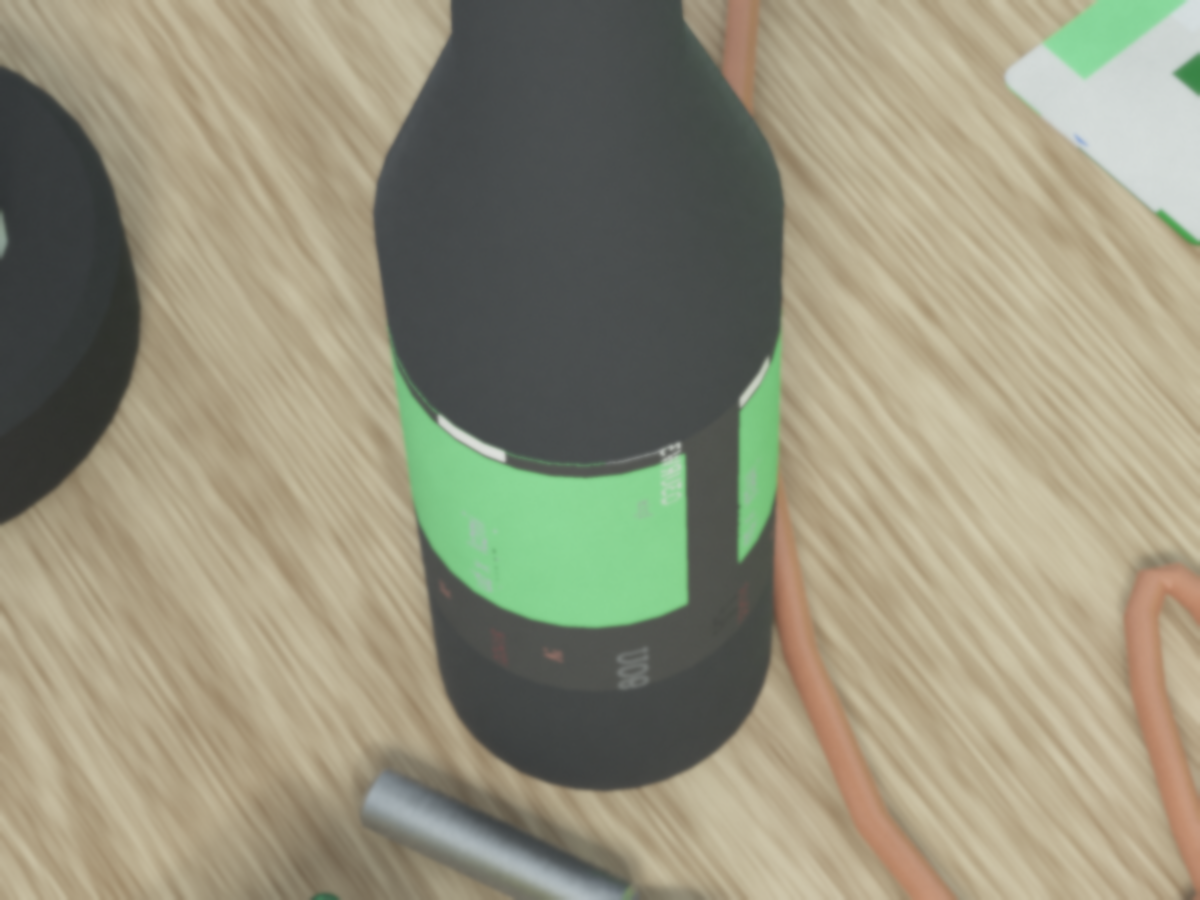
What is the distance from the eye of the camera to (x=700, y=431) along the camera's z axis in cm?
53.5

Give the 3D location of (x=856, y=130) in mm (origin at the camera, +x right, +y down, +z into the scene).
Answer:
(49, -62, 701)

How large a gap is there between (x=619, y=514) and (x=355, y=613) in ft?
0.382

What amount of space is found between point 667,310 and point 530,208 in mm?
27

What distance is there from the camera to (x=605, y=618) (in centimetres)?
57.6

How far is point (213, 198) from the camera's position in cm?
69.7

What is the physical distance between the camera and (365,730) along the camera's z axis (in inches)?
25.19

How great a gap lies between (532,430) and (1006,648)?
149 millimetres

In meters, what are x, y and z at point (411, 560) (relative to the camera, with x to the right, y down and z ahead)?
(-0.034, 0.020, 0.657)

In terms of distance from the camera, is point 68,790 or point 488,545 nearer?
point 488,545

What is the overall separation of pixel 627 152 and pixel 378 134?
220 millimetres

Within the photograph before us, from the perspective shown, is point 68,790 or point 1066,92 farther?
point 1066,92

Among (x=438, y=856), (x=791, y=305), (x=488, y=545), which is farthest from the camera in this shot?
(x=791, y=305)

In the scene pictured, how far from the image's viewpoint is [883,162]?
697 mm

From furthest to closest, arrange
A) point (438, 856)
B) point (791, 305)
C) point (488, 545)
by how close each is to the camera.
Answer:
1. point (791, 305)
2. point (438, 856)
3. point (488, 545)

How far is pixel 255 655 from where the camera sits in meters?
0.648

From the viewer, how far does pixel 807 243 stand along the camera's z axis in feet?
2.258

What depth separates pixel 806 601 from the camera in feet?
2.116

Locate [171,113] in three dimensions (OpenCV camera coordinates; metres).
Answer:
(-0.083, -0.066, 0.707)

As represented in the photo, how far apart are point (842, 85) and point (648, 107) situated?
225 mm

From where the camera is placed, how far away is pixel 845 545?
2.151 feet

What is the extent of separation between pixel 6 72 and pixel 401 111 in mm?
79

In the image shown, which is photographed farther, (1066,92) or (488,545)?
(1066,92)
